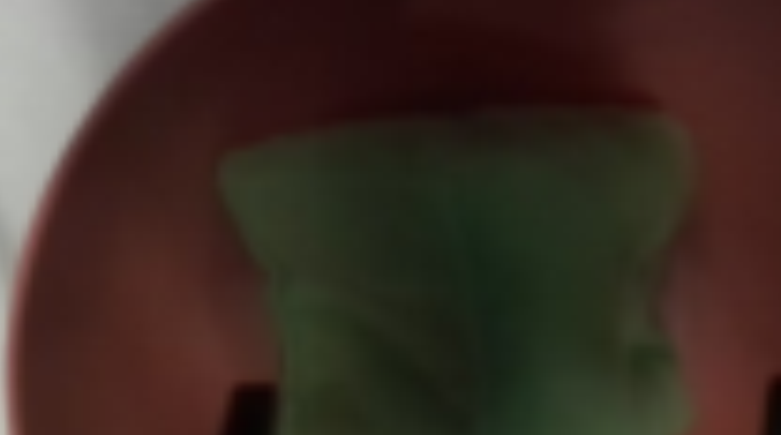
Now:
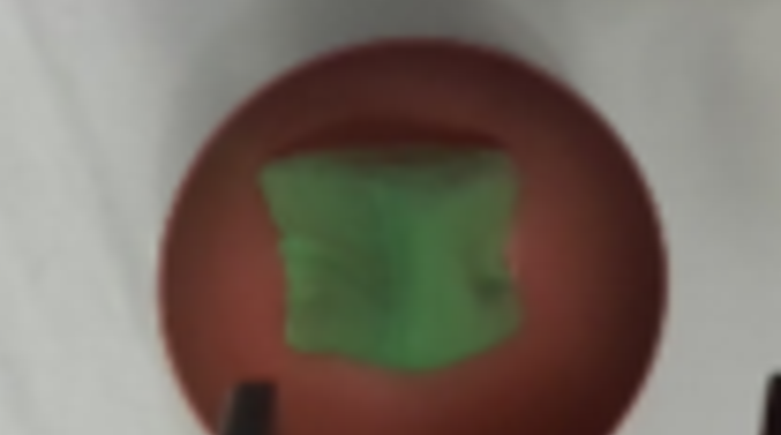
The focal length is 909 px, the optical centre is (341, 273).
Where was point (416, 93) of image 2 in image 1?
[516, 9]
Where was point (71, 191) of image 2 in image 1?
out of view
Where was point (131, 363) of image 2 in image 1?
out of view
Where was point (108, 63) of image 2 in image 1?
out of view
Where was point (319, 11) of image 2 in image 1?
out of view
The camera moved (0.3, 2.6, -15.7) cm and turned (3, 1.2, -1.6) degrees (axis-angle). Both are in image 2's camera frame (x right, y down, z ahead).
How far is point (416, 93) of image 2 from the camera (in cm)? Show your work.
In image 1: (516, 9)
Lens distortion: small
With the camera's turn undone = (516, 9) rotated by (-3, -1.2, 1.6) degrees = (501, 65)
Parallax in x = 501 − 416 = 85 px
Pixels from centre = 501 − 341 = 160 px
Depth = (focal length × move right − pixels from centre × move ahead) ÷ parallax = (909 × 0.3 − 160 × (-15.7)) ÷ 85 = (272.7 − (-2512)) ÷ 85 = 2784.7 ÷ 85 = 32.8 cm
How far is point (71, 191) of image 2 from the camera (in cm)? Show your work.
In image 1: out of view, so can't triangulate
Depth ≈ 36.3 cm
